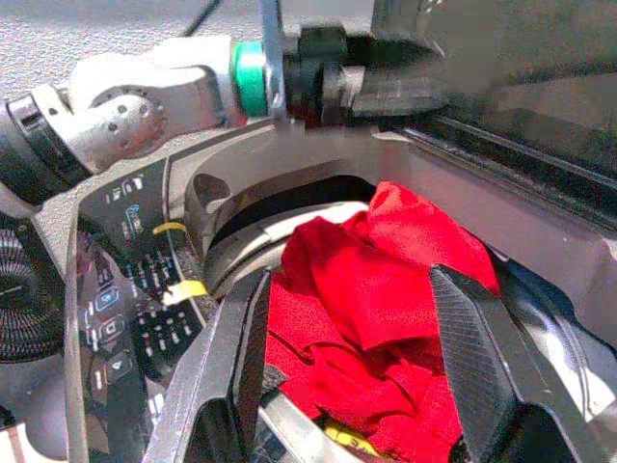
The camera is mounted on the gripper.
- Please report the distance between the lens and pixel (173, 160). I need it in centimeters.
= 40.6
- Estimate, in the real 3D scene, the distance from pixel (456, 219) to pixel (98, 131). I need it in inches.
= 13.7
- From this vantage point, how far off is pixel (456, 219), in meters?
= 0.421
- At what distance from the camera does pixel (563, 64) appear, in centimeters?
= 31.4
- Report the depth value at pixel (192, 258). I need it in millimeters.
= 291
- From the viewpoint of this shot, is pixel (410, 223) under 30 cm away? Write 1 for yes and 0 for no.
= 0
